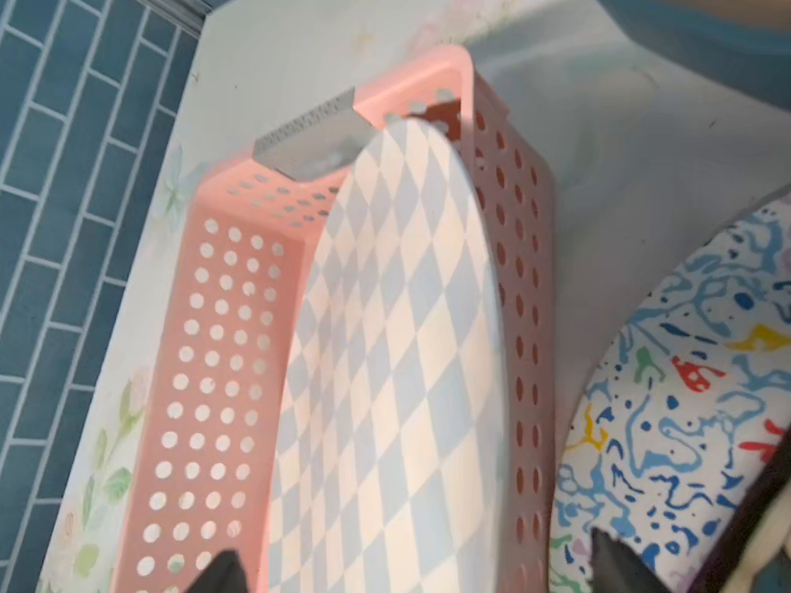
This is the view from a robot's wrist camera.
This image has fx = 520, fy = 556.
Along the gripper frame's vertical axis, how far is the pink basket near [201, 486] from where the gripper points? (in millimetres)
155mm down
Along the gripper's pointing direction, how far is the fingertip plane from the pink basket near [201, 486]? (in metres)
roughly 0.157m
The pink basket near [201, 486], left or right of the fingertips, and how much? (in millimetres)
123mm to the left
